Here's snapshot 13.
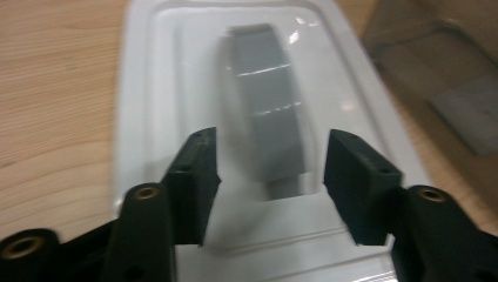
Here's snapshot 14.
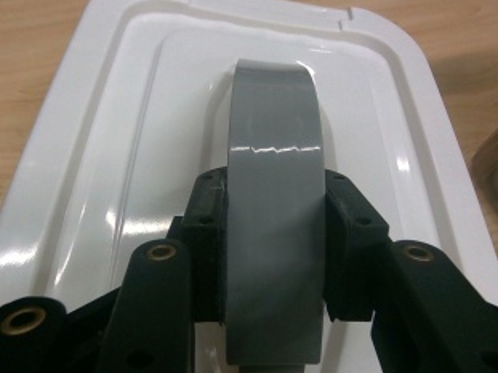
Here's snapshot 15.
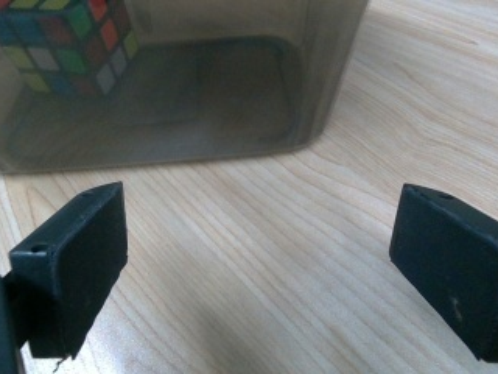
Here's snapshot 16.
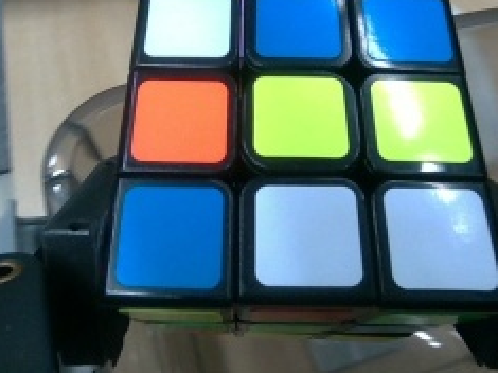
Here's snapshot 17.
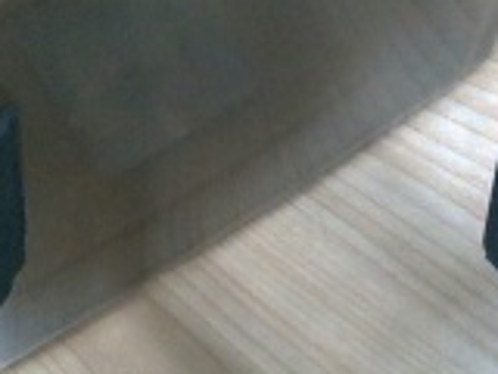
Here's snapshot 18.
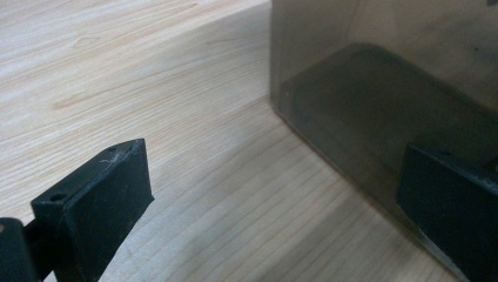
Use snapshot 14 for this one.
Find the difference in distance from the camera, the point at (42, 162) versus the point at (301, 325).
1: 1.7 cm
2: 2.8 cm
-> 2
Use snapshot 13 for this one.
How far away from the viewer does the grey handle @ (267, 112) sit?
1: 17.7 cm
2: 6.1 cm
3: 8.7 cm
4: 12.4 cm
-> 4
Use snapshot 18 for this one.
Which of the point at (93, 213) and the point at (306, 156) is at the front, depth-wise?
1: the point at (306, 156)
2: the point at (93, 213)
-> 2
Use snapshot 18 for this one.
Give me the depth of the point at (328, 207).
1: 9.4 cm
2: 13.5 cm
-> 2
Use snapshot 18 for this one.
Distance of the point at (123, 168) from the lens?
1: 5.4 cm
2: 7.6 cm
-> 2
